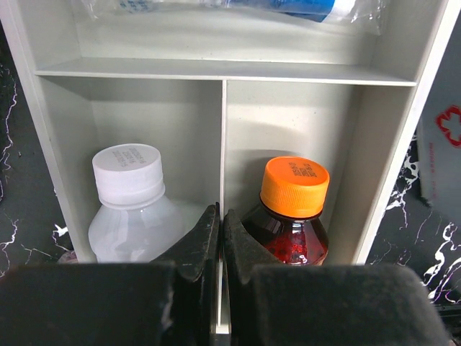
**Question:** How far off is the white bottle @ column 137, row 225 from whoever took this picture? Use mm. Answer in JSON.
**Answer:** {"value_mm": 128}

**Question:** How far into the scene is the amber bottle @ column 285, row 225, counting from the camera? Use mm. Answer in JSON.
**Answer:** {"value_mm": 130}

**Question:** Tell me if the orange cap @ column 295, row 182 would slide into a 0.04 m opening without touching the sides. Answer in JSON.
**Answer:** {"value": true}

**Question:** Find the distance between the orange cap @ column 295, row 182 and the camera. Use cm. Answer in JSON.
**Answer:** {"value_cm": 12.3}

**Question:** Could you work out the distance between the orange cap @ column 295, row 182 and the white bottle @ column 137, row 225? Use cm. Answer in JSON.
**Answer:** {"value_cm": 7.4}

